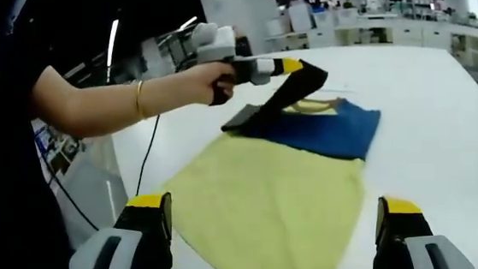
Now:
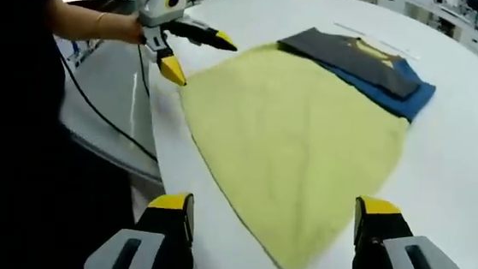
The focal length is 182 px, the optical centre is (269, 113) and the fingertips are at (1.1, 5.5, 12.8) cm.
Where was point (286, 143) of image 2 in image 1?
[262, 222]
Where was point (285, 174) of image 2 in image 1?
[270, 248]
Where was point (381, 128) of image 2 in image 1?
[338, 177]
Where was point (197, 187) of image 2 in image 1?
out of view
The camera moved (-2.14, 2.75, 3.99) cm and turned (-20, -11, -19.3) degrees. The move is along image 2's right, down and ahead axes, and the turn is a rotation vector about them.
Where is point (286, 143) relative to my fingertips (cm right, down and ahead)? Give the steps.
Match in image 1: (262, 222)
Lens distortion: too large to triangulate
Estimated depth ≈ 20.9 cm
Right of the camera = (x - centre x) · depth / focal length = (286 - 269) · 20.9 / 182 = 2.0 cm
Down from the camera = (y - centre y) · depth / focal length = (143 - 113) · 20.9 / 182 = 3.4 cm
Offset = (right, down, depth) - fingertips = (2.0, 3.4, 20.9) - (1.1, 5.5, 12.8) = (0.9, -2.1, 8.1) cm
Between the fingers? no
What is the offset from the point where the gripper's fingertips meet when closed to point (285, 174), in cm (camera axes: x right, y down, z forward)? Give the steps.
Match in image 1: (270, 248)
Lens distortion: too large to triangulate
Estimated depth ≈ 18.1 cm
Right of the camera ≈ 1.6 cm
Down from the camera ≈ 6.3 cm
Offset = (right, down, depth) - fingertips = (1.6, 6.3, 18.1) - (1.1, 5.5, 12.8) = (0.5, 0.8, 5.3) cm
Between the fingers? no
